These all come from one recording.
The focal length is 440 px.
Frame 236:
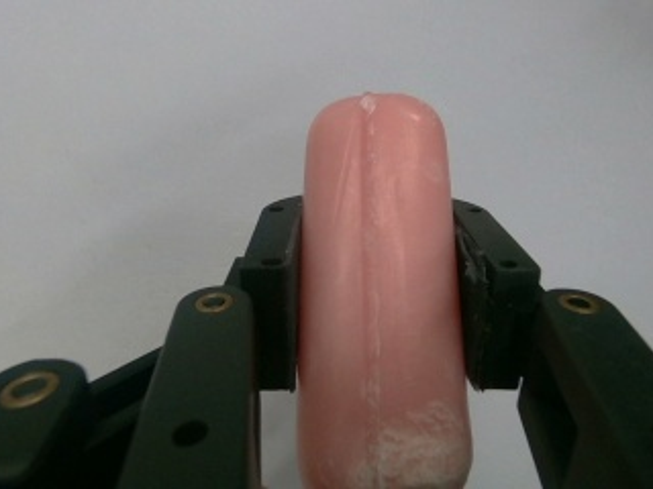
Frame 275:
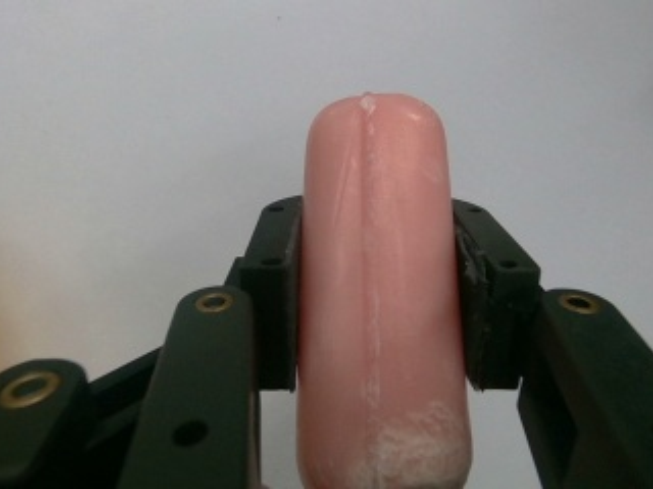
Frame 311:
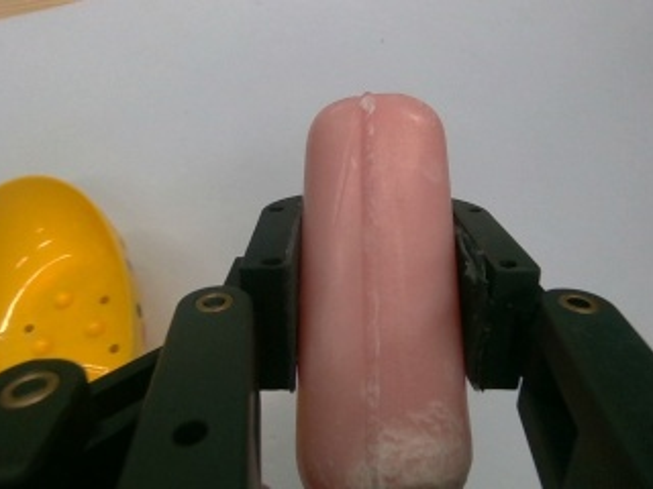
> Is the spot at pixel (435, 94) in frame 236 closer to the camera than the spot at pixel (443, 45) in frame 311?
Yes.
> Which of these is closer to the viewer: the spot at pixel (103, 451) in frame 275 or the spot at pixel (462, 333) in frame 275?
The spot at pixel (103, 451) in frame 275.
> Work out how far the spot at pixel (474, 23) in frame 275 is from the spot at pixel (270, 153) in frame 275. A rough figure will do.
About 8 in.
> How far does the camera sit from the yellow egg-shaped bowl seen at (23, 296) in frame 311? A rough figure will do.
About 8 in.
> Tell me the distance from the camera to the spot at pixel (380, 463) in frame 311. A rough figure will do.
About 3 in.
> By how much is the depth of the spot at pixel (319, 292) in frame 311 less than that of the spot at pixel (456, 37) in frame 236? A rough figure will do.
6 in.
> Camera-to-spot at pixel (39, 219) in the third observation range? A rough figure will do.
About 8 in.
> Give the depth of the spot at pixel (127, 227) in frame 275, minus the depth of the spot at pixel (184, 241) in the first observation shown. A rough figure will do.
2 in.
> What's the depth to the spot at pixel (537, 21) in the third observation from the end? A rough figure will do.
About 10 in.
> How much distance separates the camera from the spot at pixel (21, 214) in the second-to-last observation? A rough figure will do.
About 9 in.
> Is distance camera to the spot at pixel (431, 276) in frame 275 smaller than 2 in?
No.
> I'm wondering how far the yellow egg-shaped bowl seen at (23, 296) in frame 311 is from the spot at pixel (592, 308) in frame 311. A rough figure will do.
About 9 in.
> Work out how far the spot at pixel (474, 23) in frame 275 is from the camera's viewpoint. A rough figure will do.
About 13 in.
